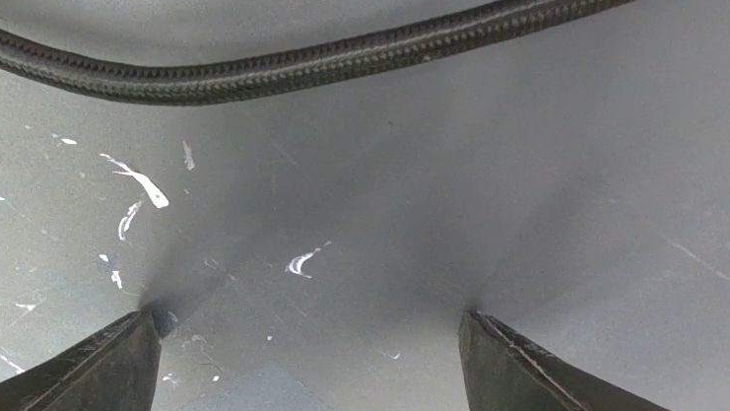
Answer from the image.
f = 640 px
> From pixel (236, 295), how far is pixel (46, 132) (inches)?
2.1
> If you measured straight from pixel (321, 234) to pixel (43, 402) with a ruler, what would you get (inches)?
2.7
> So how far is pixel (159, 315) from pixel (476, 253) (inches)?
3.0
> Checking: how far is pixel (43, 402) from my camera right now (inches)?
3.3
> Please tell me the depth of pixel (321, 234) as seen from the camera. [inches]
5.4
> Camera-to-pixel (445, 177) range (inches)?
5.3
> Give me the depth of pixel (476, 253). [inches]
5.7
